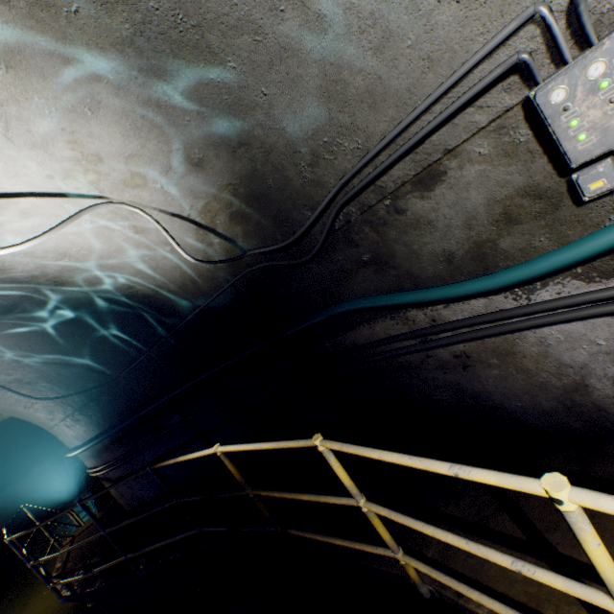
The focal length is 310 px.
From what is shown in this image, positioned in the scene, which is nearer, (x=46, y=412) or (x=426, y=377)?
(x=426, y=377)

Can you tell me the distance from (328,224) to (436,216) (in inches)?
30.6

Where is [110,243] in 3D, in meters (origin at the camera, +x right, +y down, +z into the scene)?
(-1.95, -0.64, 3.06)

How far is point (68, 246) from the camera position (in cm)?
297

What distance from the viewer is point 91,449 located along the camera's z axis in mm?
5508

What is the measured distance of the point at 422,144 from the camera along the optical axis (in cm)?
179

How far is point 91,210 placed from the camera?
8.04ft

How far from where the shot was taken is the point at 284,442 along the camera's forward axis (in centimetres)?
211

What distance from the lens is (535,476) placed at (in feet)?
7.22

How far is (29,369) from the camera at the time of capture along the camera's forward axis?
4.53 m

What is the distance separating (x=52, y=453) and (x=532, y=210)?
1867 cm

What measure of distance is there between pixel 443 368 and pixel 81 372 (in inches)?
203

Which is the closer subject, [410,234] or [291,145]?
[291,145]

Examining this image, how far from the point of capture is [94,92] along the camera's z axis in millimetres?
1748

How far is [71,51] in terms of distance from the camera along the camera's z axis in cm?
153

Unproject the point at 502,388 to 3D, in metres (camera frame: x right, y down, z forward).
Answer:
(1.59, 0.66, 2.50)

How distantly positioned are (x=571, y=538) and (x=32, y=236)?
178 inches

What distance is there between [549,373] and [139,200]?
11.3 feet

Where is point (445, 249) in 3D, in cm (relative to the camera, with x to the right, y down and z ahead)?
(97, -40, 215)

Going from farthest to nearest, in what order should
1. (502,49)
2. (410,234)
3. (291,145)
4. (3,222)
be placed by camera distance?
(3,222)
(410,234)
(291,145)
(502,49)

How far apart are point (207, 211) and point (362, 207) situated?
1363mm

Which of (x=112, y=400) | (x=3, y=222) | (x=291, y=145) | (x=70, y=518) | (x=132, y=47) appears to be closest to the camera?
(x=132, y=47)

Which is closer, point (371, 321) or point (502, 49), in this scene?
point (502, 49)
